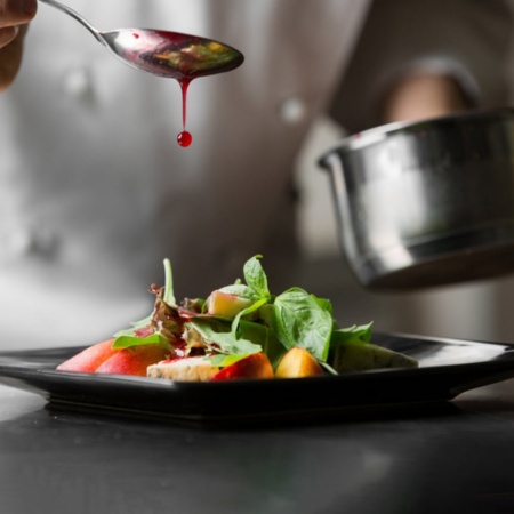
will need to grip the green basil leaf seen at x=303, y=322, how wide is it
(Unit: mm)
26

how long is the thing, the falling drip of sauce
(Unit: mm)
38

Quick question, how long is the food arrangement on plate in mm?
164

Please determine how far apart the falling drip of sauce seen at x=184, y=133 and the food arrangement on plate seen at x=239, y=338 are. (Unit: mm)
164

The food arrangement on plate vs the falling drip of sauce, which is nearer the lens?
food arrangement on plate

